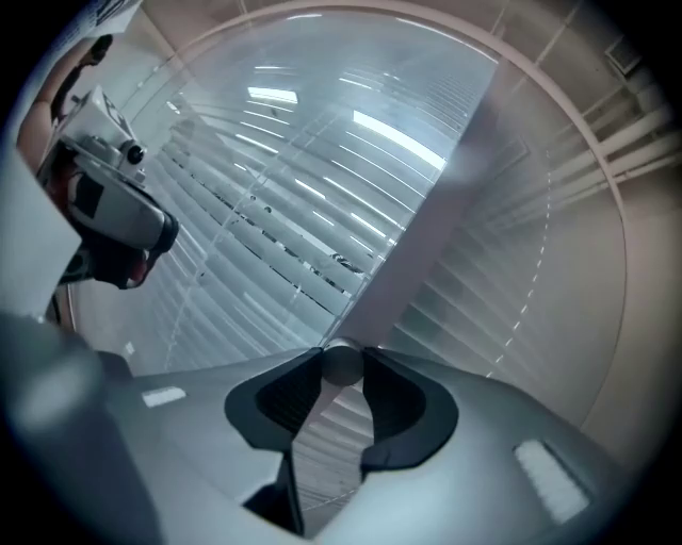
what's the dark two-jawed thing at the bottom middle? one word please gripper
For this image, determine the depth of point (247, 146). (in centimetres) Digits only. 16
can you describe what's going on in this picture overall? it's a fisheye view past a gripper with dark jaws, facing a big area of pale, curved-looking slats with bright streaks of light across them. a wide pale bar cuts diagonally through the view, and a boxy grey and black device shows up on the left. the corners of the frame are dark.
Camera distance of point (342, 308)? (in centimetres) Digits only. 14
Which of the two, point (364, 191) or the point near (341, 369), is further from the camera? point (364, 191)
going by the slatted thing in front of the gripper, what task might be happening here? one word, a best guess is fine adjusting
